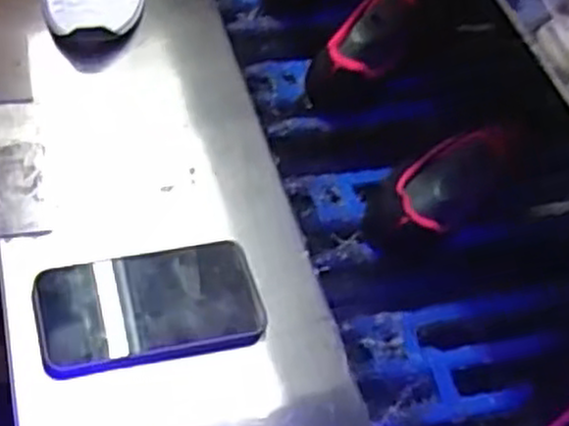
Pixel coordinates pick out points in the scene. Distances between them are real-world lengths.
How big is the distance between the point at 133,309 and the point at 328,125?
0.324m

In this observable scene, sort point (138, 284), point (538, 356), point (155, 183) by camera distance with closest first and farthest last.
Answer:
point (138, 284) < point (155, 183) < point (538, 356)

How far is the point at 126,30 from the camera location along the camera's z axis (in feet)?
2.291

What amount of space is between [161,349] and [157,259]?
0.238ft

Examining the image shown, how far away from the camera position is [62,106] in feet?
2.149

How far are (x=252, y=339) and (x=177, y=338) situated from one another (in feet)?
0.189

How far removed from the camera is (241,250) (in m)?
0.593

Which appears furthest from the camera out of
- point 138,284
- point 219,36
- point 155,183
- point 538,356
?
point 219,36

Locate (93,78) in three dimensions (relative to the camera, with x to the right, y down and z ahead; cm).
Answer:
(-18.2, -12.8, 69.6)

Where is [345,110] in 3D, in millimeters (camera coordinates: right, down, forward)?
(59, -105, 786)

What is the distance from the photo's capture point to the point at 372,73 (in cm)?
73.2

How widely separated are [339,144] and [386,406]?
28.0 cm

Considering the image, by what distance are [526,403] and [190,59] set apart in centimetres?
41.7

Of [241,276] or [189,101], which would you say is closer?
[241,276]

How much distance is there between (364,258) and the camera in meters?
0.703

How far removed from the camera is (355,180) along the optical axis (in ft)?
2.459

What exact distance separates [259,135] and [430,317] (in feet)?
0.698

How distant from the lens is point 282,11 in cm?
84.1

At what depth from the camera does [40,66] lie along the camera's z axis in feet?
2.172

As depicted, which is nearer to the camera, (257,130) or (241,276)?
(241,276)

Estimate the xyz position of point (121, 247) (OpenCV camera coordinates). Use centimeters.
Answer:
(-12.9, 2.8, 58.6)

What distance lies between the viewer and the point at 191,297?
56.5 centimetres
